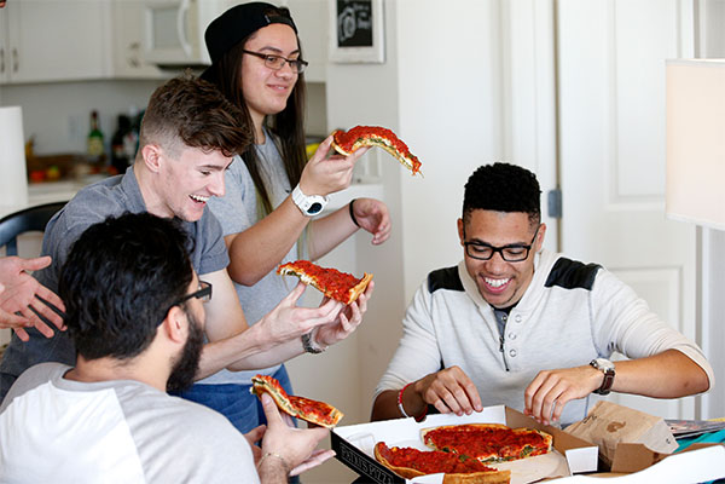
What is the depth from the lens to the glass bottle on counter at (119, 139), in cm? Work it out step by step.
Opposite edges: (121, 113), (119, 174)
Physical span parallel to the image plane ≈ 38.5 cm
Span in pixels = √((121 − 119)² + (174 − 113)²) = 61 px
Focal length ≈ 880 px
Distance from the camera = focal length × physical span / span in pixels = 880 × 38.5 / 61 = 555.4 cm
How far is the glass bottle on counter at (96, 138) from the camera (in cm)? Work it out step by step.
Opposite edges: (96, 110), (96, 161)
Physical span parallel to the image plane ≈ 33.0 cm
Span in pixels = 161 − 110 = 51 px
Distance from the camera = focal length × physical span / span in pixels = 880 × 33.0 / 51 = 569.4 cm
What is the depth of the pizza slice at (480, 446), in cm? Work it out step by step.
Opposite edges: (423, 442), (553, 442)
Physical span parallel to the image plane ≈ 27.2 cm
Span in pixels = 553 − 423 = 130 px
Distance from the camera = focal length × physical span / span in pixels = 880 × 27.2 / 130 = 184.1 cm
